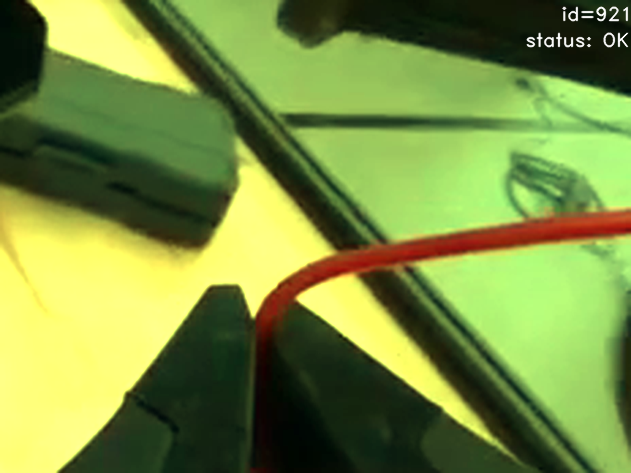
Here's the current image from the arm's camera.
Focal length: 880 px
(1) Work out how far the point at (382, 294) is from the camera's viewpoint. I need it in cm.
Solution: 46.9
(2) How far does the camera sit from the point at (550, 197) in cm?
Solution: 269.2
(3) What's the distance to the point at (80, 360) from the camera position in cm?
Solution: 33.9
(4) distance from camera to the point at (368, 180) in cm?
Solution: 227.5
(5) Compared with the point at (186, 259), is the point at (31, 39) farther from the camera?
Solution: no
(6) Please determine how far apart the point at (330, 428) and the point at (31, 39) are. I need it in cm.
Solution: 4.8
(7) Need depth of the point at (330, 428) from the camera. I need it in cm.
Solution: 7.4
